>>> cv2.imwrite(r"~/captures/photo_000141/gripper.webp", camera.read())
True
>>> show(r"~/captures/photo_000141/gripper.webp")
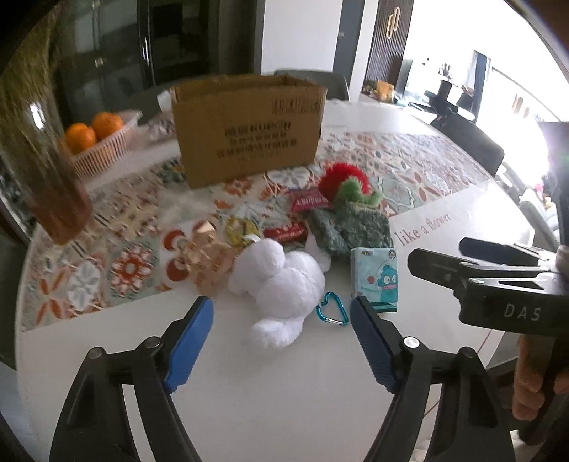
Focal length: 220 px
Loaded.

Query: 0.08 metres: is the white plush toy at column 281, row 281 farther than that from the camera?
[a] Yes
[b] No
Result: a
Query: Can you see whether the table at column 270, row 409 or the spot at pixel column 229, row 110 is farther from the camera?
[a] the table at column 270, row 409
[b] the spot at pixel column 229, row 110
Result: b
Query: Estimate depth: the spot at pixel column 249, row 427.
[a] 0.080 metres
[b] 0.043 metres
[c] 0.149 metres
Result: c
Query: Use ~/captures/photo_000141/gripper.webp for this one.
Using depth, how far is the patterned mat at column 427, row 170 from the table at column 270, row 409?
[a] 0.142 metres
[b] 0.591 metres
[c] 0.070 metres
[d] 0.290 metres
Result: b
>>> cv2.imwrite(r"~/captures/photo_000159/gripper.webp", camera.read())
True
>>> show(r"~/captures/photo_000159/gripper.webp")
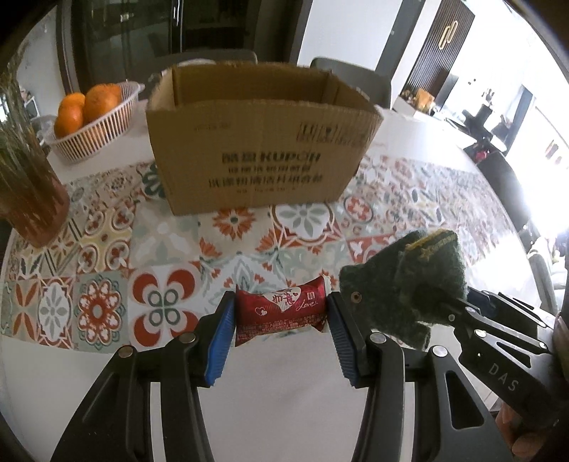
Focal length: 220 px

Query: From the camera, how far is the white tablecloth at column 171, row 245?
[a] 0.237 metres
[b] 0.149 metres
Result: a
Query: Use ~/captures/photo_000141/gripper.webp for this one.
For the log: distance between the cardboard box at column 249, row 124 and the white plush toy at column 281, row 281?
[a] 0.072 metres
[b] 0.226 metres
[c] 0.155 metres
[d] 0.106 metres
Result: b
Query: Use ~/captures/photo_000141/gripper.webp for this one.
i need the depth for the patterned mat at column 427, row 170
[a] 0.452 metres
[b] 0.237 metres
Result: a
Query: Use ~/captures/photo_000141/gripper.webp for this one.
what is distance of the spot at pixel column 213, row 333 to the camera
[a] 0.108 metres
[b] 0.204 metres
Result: b
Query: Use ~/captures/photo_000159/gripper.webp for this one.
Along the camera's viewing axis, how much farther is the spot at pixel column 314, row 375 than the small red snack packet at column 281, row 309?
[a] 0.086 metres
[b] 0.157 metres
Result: a
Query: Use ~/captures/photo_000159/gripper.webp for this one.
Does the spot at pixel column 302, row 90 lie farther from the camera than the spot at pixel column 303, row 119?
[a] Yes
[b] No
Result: a
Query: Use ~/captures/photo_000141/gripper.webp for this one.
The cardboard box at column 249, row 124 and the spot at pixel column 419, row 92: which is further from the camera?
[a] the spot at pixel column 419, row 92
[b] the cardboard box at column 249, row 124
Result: a
